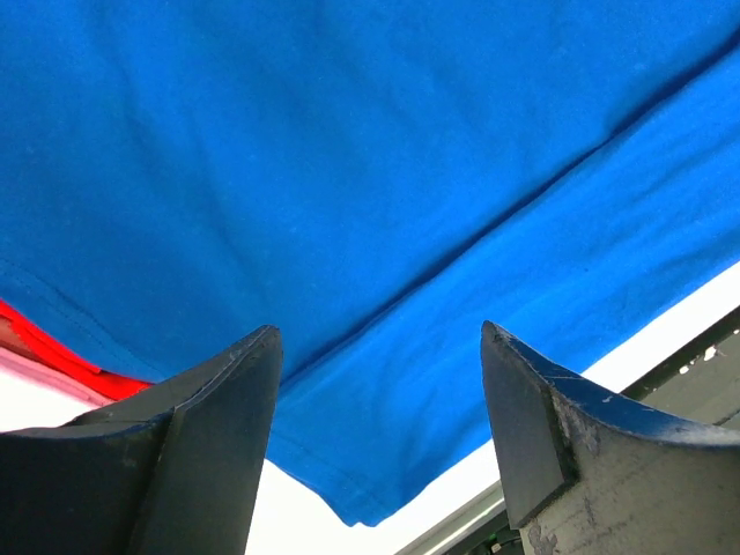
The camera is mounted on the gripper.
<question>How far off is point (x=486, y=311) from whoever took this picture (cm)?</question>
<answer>I'd estimate 25.1 centimeters.</answer>
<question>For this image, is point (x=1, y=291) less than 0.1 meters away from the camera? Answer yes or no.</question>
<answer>No</answer>
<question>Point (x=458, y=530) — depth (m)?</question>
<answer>Estimated at 0.335 meters.</answer>
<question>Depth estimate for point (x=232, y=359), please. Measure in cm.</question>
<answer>Looks like 11.0 centimeters.</answer>
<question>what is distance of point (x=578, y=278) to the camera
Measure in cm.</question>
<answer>That's 24.9 centimeters.</answer>
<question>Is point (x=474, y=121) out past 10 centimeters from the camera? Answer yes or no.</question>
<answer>Yes</answer>
